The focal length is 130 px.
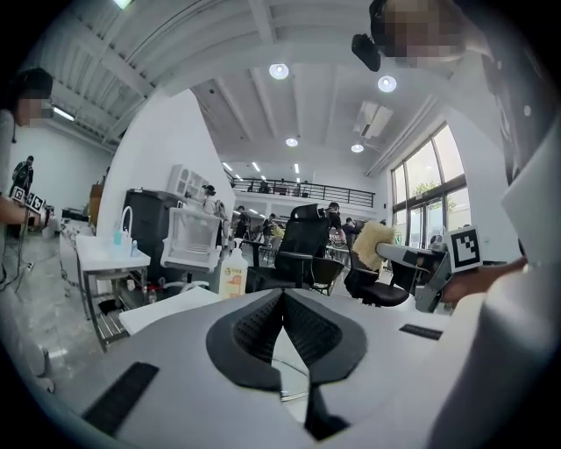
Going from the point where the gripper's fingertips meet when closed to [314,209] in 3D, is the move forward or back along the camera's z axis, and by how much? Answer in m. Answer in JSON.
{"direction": "forward", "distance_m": 1.079}

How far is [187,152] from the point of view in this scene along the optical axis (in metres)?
2.472

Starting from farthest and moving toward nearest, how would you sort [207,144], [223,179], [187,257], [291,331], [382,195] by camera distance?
[382,195]
[223,179]
[207,144]
[187,257]
[291,331]

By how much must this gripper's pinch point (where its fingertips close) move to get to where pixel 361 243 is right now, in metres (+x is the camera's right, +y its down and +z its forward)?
(0.158, -0.012, 0.140)

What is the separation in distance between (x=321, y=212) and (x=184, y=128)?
3.397 m

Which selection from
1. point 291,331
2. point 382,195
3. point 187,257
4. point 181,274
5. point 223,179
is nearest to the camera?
point 291,331

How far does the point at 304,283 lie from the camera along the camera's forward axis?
3.077 ft

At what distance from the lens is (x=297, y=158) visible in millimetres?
5869

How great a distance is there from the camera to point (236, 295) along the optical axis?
0.456 metres

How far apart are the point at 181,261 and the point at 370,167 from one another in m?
7.467

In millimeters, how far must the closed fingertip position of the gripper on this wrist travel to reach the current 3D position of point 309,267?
945

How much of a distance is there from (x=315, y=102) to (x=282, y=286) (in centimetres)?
560.0

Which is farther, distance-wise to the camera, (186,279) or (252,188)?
(252,188)

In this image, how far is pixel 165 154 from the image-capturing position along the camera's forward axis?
76.39 inches

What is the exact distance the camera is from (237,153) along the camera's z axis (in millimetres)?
5851

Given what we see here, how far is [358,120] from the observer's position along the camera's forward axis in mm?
3617

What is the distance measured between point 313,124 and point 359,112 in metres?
1.932

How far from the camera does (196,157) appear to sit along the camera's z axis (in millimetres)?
2796

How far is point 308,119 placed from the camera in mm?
4478

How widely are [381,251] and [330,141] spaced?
21.957 feet

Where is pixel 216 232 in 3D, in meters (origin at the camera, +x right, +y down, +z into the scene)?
(-0.601, 0.087, 1.152)

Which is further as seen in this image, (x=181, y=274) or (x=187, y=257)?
(x=181, y=274)

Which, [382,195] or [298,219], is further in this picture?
[382,195]

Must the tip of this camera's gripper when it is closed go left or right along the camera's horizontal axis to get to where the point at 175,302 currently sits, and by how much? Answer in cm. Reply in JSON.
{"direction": "left", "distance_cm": 44.3}

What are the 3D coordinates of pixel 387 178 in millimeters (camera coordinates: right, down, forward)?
(4611, -1968, 4752)

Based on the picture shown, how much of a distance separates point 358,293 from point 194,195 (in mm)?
3538

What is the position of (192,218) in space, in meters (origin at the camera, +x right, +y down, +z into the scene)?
(-0.776, -0.041, 1.036)
